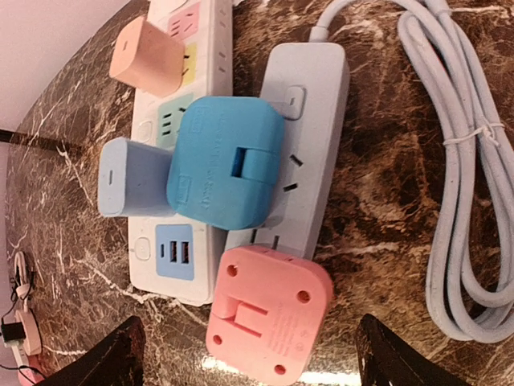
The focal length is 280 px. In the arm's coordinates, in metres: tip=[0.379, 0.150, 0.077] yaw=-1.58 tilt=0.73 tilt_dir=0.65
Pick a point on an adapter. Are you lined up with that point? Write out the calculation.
Adapter: at (274, 295)
Where the gripper would land if it went straight down: (276, 315)
Error right in the picture ≈ -0.001 m
Error up in the picture ≈ 0.010 m
Picture right, in the arm's axes = (cos(yaw), sin(yaw)) = (cos(-1.58), sin(-1.58)) = (-0.009, -1.000)
Picture up, in the arm's axes = (-sin(yaw), cos(yaw)) = (1.000, -0.009)
Move = error right × picture right + error up × picture up = -0.001 × (-0.009, -1.000) + 0.010 × (1.000, -0.009) = (0.010, 0.001) m
Target = tip + move = (0.379, 0.150) + (0.010, 0.001) = (0.389, 0.151) m
Length of the move = √(0.010² + 0.001²) = 0.010 m
Lined up (within 0.02 m)? 0.010 < 0.02, so yes
